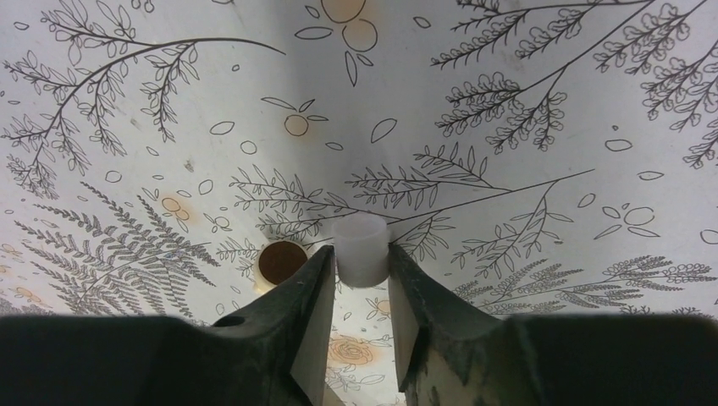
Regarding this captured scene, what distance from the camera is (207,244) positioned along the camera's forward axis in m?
0.174

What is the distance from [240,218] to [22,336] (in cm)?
12.7

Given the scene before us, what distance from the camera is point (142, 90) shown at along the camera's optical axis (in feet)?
0.418

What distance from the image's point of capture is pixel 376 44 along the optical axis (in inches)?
4.01

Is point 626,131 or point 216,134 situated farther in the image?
point 216,134

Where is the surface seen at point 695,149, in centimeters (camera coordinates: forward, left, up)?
(10.1, -9.3, 1.6)

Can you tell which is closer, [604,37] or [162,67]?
[604,37]

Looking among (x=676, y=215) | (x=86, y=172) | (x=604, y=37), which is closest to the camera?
(x=604, y=37)

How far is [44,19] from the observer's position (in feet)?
0.389

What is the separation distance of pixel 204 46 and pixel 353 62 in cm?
4.8

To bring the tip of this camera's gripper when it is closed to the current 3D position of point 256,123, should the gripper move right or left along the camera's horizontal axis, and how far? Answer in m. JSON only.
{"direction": "left", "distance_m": 0.036}

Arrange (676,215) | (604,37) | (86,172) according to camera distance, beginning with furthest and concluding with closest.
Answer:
1. (86,172)
2. (676,215)
3. (604,37)

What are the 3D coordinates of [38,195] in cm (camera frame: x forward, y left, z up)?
(17.8, 16.0, 0.6)

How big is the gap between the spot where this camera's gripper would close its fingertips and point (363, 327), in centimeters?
6.1

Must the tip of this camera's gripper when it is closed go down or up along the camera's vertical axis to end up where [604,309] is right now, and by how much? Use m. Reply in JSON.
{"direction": "down", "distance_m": 0.023}

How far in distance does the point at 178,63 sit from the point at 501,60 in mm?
100

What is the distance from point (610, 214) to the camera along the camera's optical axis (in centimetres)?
11.9

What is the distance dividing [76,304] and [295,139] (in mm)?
226

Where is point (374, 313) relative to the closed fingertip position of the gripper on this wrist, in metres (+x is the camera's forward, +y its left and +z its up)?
(0.031, -0.007, -0.034)

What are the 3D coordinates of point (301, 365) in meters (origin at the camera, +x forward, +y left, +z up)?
(0.071, 0.012, -0.031)

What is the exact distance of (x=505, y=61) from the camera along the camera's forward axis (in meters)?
0.098

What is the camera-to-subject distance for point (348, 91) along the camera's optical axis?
112 millimetres

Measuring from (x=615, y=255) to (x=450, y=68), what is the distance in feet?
0.296

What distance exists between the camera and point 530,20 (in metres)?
0.091

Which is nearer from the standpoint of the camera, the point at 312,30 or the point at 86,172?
the point at 312,30

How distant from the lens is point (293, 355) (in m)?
0.064

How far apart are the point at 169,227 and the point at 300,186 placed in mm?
77
